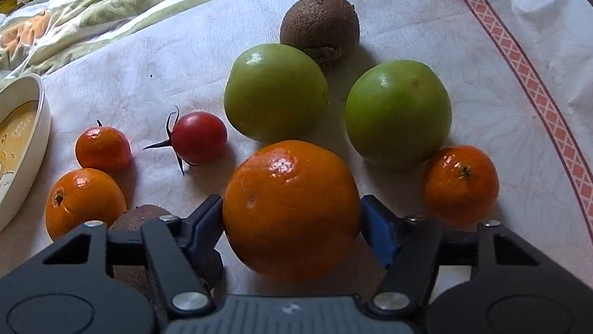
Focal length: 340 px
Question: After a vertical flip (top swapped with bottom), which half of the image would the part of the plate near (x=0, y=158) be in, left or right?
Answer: Left

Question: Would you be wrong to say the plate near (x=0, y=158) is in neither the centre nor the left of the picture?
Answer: Yes

